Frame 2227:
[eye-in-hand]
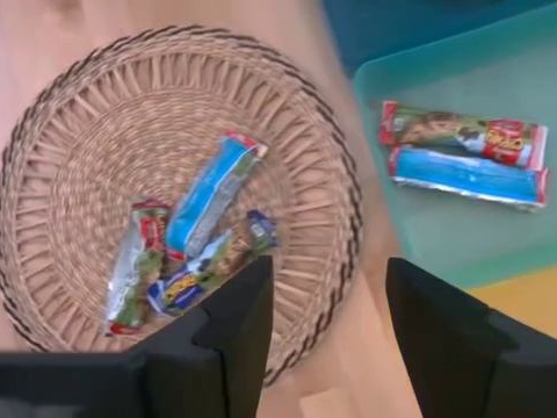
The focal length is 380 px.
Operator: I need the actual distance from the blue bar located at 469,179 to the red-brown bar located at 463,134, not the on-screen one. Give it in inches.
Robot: 1.5 inches
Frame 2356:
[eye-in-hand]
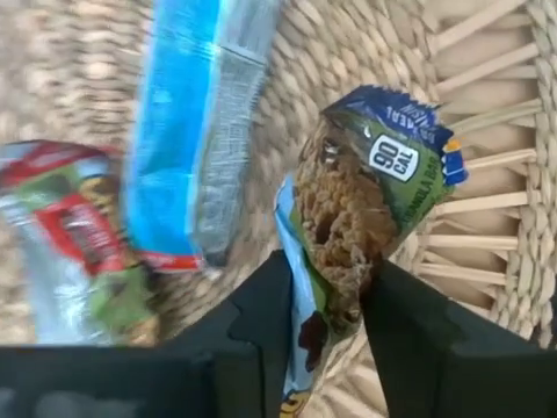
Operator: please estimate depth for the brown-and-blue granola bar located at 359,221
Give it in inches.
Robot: 2.9 inches
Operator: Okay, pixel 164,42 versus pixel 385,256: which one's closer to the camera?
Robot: Pixel 385,256
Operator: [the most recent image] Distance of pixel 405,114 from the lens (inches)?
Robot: 2.9 inches
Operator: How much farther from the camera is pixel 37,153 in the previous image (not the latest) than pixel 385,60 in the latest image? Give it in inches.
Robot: 10.8 inches
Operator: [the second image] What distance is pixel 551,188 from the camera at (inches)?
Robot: 4.7 inches
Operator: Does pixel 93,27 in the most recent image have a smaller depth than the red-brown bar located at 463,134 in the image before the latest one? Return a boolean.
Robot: True
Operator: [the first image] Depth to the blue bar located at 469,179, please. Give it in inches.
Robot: 12.0 inches
